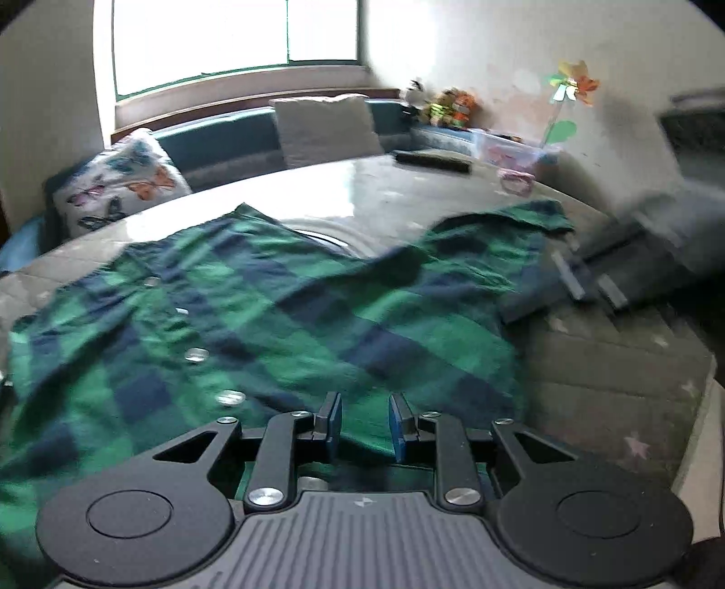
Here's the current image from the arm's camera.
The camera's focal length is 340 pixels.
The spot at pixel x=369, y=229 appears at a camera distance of thirty-eight centimetres.
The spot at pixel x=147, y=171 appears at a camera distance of one hundred twenty-one centimetres.
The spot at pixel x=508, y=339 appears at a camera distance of twenty-three centimetres.
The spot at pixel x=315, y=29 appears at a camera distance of one hundred ninety-nine centimetres.
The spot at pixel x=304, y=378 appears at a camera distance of twenty centimetres.
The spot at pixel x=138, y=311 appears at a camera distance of twenty-six centimetres.
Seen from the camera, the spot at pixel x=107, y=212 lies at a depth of one hundred eight centimetres.
